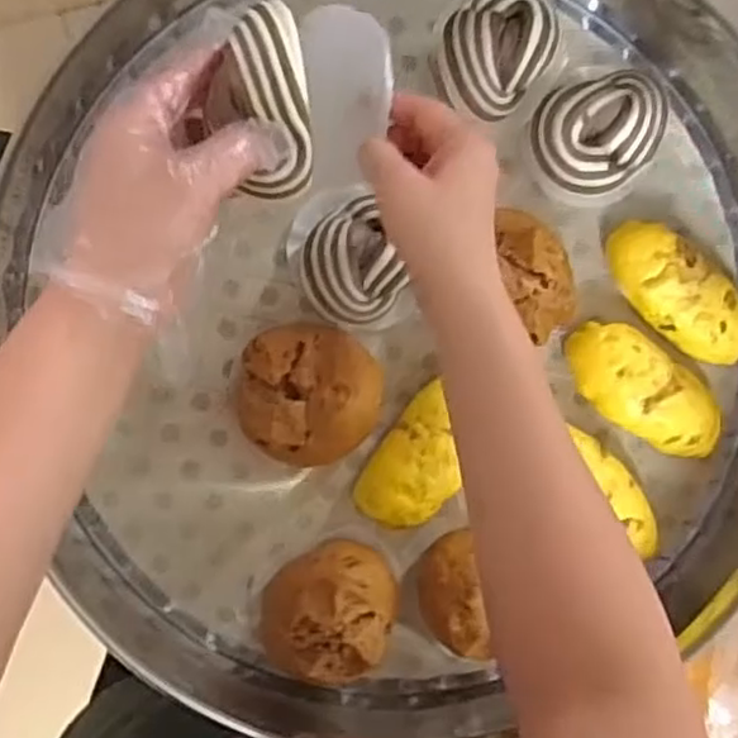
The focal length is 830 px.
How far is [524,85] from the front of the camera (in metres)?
0.535

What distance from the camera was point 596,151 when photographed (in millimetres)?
533

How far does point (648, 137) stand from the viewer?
1.744ft

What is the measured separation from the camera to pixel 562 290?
0.524 metres

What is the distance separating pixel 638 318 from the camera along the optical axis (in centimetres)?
57.0

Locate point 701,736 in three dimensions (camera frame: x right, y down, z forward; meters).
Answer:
(0.133, 0.146, 0.326)

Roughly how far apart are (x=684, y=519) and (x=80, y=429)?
1.395ft

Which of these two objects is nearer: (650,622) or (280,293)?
(650,622)

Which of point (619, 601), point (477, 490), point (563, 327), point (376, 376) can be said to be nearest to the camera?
point (619, 601)

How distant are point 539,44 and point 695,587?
0.401m

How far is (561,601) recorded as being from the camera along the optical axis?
0.362 metres

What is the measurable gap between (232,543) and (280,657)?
0.258ft

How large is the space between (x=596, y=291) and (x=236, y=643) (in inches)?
13.48

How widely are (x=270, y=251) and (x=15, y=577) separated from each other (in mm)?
262

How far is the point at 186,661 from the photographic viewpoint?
1.832ft

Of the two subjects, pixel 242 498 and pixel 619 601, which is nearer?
pixel 619 601

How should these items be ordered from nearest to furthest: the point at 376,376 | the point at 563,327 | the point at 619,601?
the point at 619,601 → the point at 376,376 → the point at 563,327

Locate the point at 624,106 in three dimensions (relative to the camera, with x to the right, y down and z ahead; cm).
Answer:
(16.6, -17.0, 52.5)

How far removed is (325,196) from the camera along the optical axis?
542mm

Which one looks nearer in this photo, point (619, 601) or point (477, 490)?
point (619, 601)

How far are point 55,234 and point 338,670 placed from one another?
0.306 meters

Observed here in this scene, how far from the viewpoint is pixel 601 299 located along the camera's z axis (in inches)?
22.72

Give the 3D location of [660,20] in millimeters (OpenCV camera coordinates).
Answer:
(211, -253, 585)
